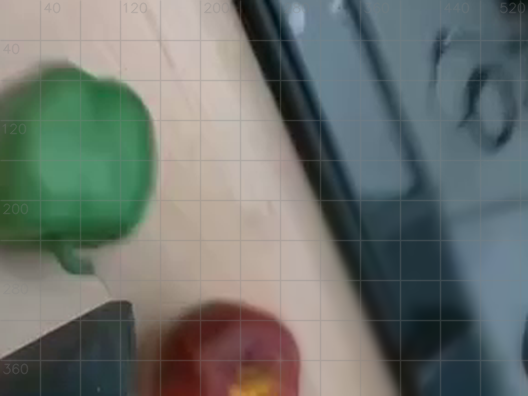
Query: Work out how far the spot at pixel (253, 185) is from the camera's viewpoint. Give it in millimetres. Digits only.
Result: 378
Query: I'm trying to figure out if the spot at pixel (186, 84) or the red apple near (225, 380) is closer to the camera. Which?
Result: red apple near (225, 380)
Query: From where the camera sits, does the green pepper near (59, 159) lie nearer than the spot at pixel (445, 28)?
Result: Yep
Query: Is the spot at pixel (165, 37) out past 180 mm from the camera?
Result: Yep
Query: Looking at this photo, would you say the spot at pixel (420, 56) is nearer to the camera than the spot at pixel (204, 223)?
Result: Nope
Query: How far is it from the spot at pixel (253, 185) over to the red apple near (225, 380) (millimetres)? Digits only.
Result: 149
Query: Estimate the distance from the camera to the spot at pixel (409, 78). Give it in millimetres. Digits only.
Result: 1847
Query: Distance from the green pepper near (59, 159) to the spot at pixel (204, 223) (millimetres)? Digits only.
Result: 127
